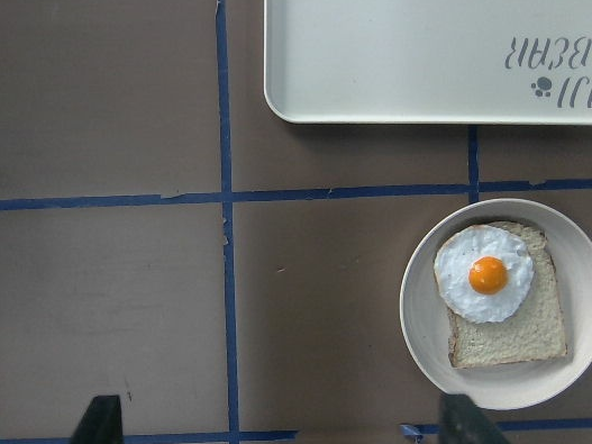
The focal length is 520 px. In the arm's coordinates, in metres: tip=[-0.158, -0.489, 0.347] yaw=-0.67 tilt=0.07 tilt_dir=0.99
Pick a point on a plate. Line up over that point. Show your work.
Plate: at (506, 387)
Going straight down, the gripper lands at: (250, 265)
Error right in the picture ≈ 0.247 m
Error up in the picture ≈ -0.120 m
Picture right, in the arm's axes = (cos(yaw), sin(yaw)) = (cos(-0.67), sin(-0.67)) = (0.784, -0.621)
Picture up, in the arm's axes = (-sin(yaw), cos(yaw)) = (0.621, 0.784)
Move = error right × picture right + error up × picture up = 0.247 × (0.784, -0.621) + (-0.120) × (0.621, 0.784) = (0.119, -0.247) m
Target = tip + move = (-0.158, -0.489) + (0.119, -0.247) = (-0.039, -0.736) m
Length of the move = √(0.119² + (-0.247)²) = 0.274 m
Lined up before moving (within 0.02 m)? 0.274 ≥ 0.02, so no
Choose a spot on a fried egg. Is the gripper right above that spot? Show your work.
Fried egg: at (483, 264)
Going straight down, the gripper lands at: (250, 265)
Error right in the picture ≈ 0.213 m
Error up in the picture ≈ 0.003 m
Picture right, in the arm's axes = (cos(yaw), sin(yaw)) = (cos(-0.67), sin(-0.67)) = (0.784, -0.621)
Picture up, in the arm's axes = (-sin(yaw), cos(yaw)) = (0.621, 0.784)
Move = error right × picture right + error up × picture up = 0.213 × (0.784, -0.621) + 0.003 × (0.621, 0.784) = (0.169, -0.130) m
Target = tip + move = (-0.158, -0.489) + (0.169, -0.130) = (0.011, -0.619) m
Length of the move = √(0.169² + (-0.130)²) = 0.213 m
Lined up (within 0.02 m)? 0.213 ≥ 0.02, so no
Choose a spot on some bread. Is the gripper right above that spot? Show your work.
Bread: at (530, 336)
Going straight down, the gripper lands at: (250, 265)
Error right in the picture ≈ 0.265 m
Error up in the picture ≈ -0.068 m
Picture right, in the arm's axes = (cos(yaw), sin(yaw)) = (cos(-0.67), sin(-0.67)) = (0.784, -0.621)
Picture up, in the arm's axes = (-sin(yaw), cos(yaw)) = (0.621, 0.784)
Move = error right × picture right + error up × picture up = 0.265 × (0.784, -0.621) + (-0.068) × (0.621, 0.784) = (0.166, -0.218) m
Target = tip + move = (-0.158, -0.489) + (0.166, -0.218) = (0.008, -0.707) m
Length of the move = √(0.166² + (-0.218)²) = 0.274 m
Lined up (within 0.02 m)? 0.274 ≥ 0.02, so no
